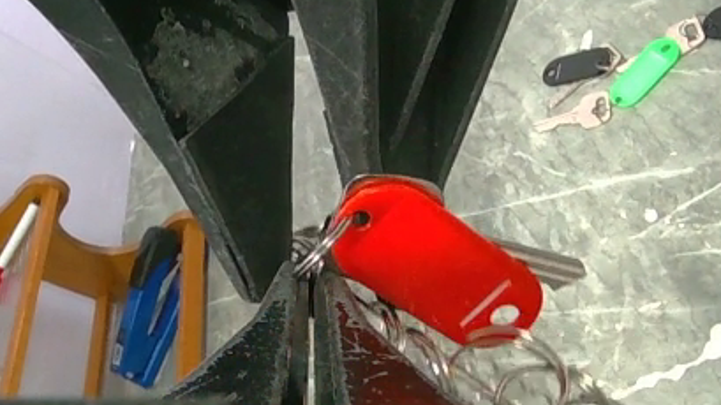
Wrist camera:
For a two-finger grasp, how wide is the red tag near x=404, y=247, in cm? 2.2cm
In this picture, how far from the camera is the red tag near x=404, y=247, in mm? 135mm
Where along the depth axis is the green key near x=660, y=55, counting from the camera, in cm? 41.2cm
